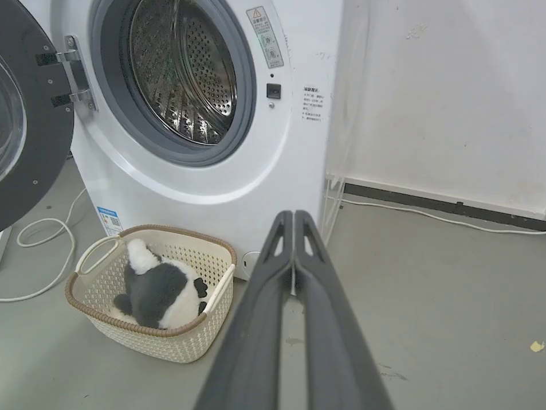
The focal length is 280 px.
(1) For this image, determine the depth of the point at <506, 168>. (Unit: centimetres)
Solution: 82.2
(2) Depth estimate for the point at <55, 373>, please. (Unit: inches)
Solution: 21.8
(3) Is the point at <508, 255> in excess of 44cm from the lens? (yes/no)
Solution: yes
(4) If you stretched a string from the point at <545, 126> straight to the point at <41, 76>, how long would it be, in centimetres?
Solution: 119.8
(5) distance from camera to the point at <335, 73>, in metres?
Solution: 0.373
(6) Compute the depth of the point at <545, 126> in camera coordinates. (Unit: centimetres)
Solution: 72.6
